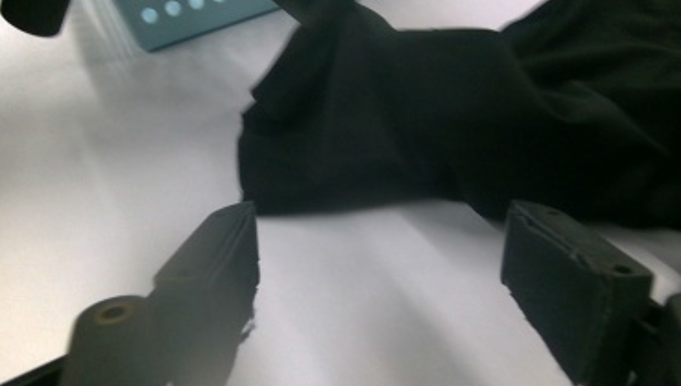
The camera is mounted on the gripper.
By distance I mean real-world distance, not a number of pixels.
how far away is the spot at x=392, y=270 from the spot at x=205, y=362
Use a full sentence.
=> The spot at x=205, y=362 and the spot at x=392, y=270 sit about 10.1cm from each other.
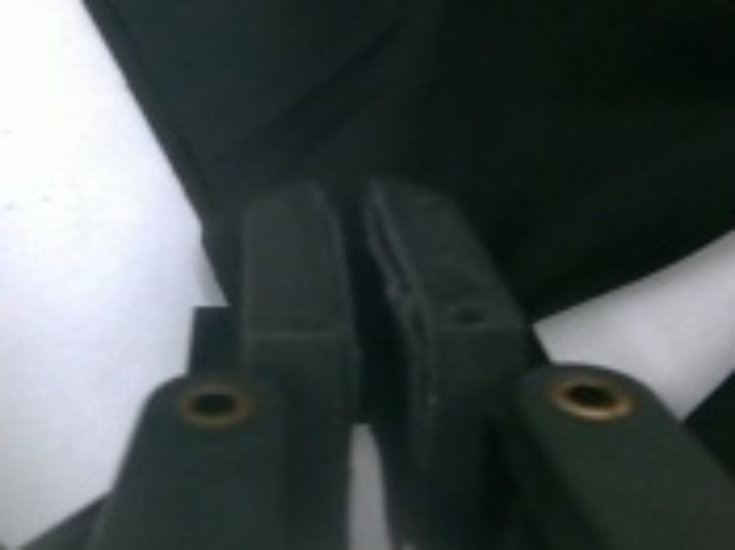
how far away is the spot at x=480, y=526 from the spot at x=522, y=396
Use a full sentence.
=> The spot at x=522, y=396 and the spot at x=480, y=526 sit about 1.3cm from each other.
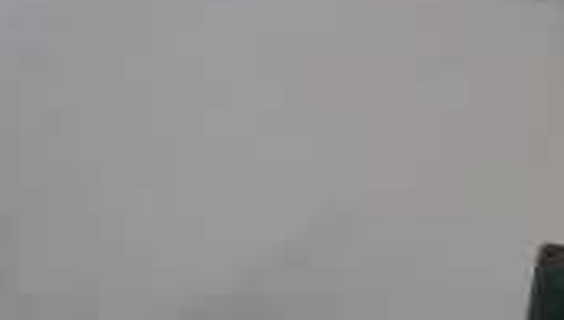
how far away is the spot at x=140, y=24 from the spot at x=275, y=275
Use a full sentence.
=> The spot at x=275, y=275 and the spot at x=140, y=24 sit about 7.0cm from each other.
